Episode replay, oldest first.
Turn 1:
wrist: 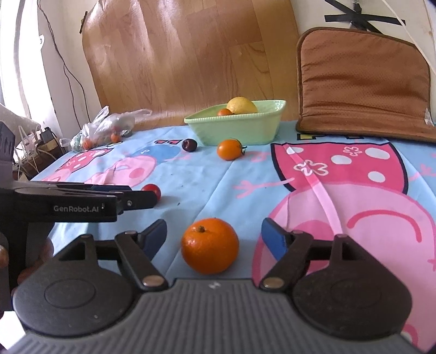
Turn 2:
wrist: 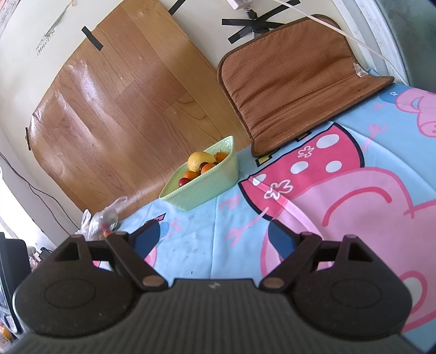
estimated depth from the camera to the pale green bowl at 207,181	35.0 cm
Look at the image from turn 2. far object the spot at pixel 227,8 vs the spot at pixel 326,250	the spot at pixel 227,8
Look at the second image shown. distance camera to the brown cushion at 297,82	44.4 cm
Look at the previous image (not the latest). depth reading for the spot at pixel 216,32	41.9 cm
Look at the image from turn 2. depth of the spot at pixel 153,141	56.9 cm
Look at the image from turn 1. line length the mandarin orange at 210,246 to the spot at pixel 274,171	14.3 cm
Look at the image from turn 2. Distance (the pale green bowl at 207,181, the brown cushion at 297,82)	34.5 cm
